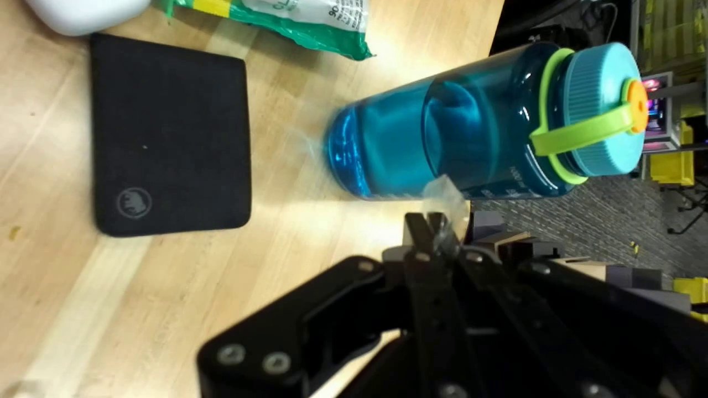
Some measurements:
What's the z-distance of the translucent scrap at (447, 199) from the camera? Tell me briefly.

The translucent scrap at (447, 199) appears at a camera distance of 157 mm.

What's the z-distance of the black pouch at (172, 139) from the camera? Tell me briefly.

The black pouch at (172, 139) appears at a camera distance of 254 mm.

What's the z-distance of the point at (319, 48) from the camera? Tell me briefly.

The point at (319, 48) appears at a camera distance of 313 mm.

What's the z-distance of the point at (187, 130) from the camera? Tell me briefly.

The point at (187, 130) appears at a camera distance of 259 mm.

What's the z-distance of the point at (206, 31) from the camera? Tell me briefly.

The point at (206, 31) appears at a camera distance of 284 mm.

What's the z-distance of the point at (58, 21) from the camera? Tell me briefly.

The point at (58, 21) appears at a camera distance of 217 mm.

